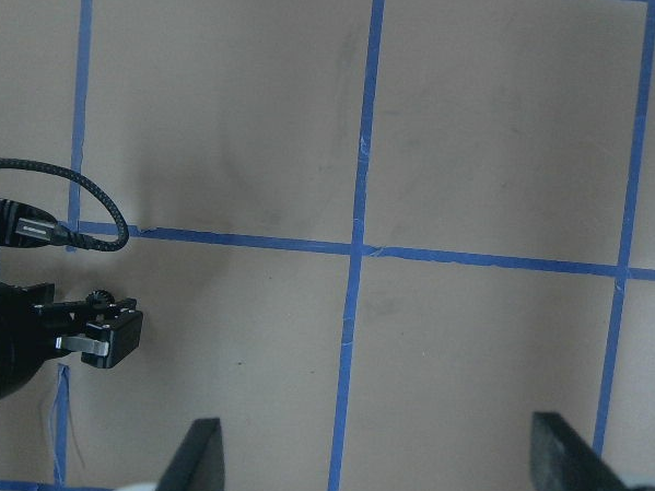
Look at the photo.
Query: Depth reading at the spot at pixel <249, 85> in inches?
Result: 17.0 in.
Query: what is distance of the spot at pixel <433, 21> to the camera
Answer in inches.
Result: 16.9 in.
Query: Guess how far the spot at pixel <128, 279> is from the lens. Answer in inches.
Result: 17.6 in.
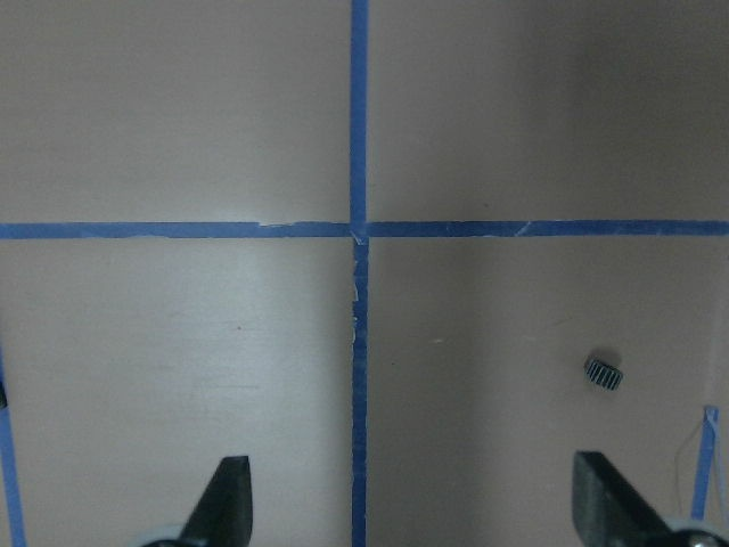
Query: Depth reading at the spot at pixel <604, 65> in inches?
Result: 12.5 in.
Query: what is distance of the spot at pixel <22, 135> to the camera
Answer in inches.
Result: 12.7 in.
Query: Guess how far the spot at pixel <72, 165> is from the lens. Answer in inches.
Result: 12.9 in.
